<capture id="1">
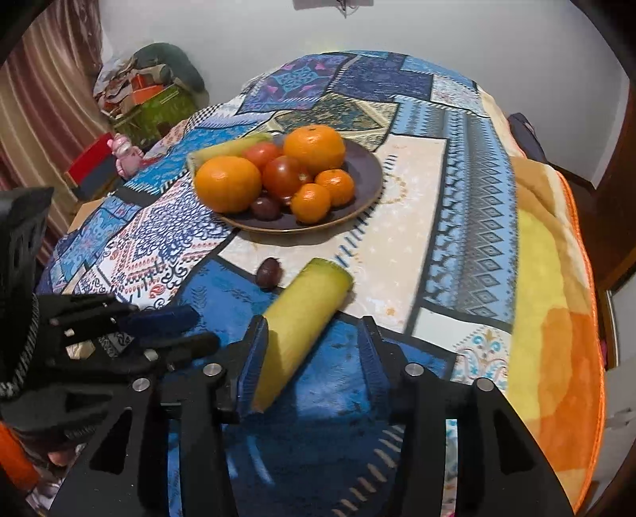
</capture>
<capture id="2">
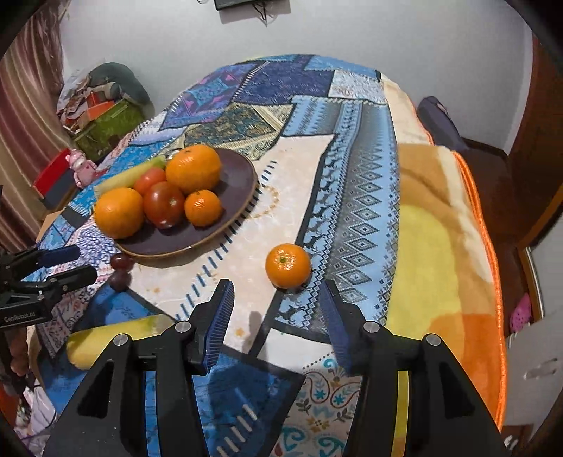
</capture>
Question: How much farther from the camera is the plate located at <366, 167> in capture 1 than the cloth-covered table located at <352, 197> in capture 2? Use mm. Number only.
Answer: 68

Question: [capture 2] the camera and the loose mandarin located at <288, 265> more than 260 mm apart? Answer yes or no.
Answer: no

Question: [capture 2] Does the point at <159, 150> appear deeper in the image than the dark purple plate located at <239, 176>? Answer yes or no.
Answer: yes

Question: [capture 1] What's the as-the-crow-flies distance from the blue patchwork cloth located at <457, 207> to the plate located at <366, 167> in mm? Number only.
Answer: 111

